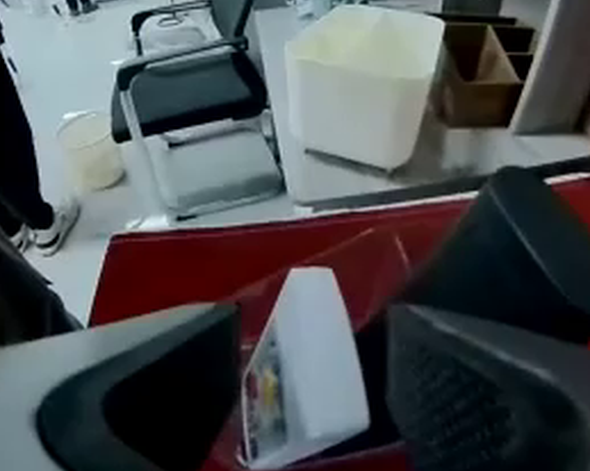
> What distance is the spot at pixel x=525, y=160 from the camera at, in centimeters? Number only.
38
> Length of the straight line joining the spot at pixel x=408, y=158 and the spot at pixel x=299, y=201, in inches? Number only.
5
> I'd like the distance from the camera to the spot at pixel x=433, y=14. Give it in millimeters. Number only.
434
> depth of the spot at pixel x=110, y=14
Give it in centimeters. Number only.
274
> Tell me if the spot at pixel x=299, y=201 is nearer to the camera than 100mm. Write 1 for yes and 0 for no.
0
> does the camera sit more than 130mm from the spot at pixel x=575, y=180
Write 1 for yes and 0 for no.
1
